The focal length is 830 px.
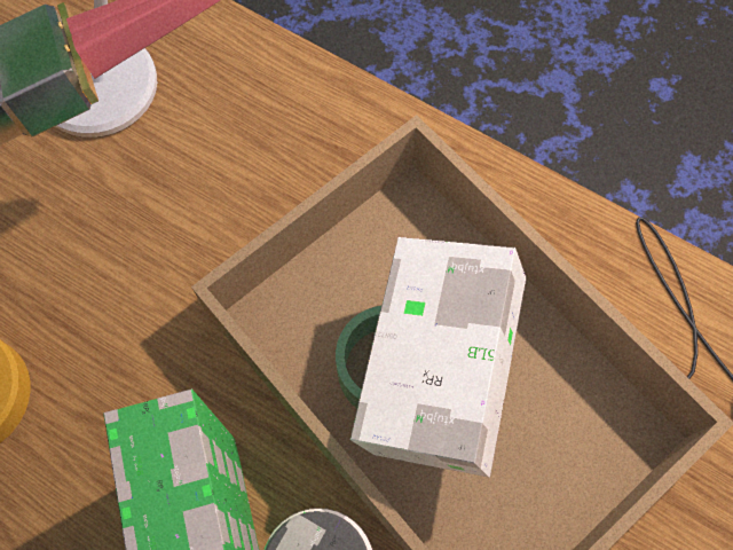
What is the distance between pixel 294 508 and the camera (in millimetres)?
715

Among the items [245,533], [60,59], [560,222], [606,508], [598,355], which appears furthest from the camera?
[560,222]

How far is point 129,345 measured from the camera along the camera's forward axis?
2.520ft

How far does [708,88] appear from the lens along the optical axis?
5.774ft

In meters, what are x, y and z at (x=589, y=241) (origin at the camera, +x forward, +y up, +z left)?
(0.804, 0.033, -0.216)

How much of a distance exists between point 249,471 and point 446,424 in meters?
0.21

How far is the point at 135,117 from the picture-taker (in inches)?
33.28

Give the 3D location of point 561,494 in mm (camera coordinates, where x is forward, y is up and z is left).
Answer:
(715, -189, -169)

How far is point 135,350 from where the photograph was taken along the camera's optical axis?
2.515ft

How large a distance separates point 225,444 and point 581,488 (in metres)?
0.31

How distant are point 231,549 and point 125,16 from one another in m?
0.38

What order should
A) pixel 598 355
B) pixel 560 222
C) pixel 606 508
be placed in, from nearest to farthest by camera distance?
pixel 606 508, pixel 598 355, pixel 560 222

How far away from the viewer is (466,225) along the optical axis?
80.8cm

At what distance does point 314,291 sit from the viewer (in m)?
0.78

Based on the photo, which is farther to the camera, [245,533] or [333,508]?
[333,508]

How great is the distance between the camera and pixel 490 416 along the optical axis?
62.6 centimetres

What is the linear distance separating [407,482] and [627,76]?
1.32 m

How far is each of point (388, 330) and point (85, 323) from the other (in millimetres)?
307

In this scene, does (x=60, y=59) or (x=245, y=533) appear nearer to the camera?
(x=60, y=59)

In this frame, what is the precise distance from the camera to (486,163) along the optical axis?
2.741ft

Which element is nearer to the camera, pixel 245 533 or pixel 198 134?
pixel 245 533

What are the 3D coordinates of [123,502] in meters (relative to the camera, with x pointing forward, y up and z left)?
(0.531, -0.146, 0.156)

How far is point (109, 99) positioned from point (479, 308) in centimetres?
45.5
